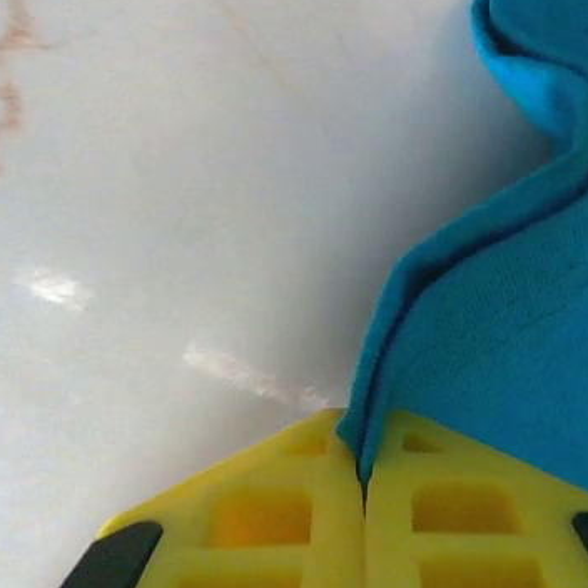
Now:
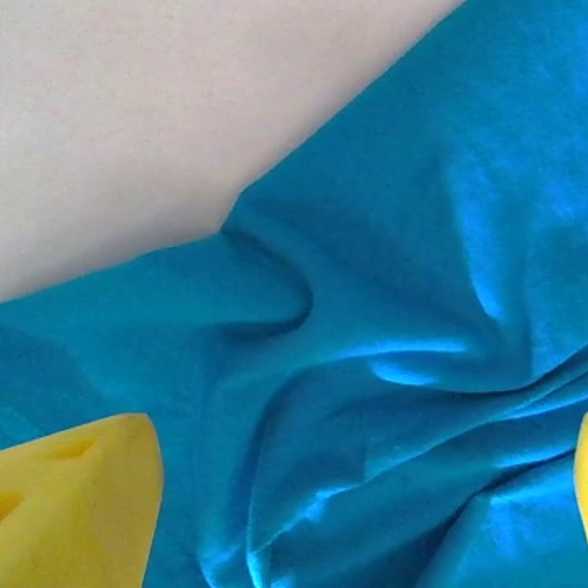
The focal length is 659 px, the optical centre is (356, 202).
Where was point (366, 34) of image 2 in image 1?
out of view
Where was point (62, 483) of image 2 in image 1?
on the gripper
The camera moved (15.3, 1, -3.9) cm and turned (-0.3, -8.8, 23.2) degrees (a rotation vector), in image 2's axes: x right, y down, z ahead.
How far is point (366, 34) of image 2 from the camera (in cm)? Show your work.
Same point in image 1: out of view, so can't triangulate
Depth by eye ≈ 16.2 cm
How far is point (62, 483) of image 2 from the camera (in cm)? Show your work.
Same point in image 1: it moves with the camera, so can't triangulate
Depth by eye ≈ 7.1 cm
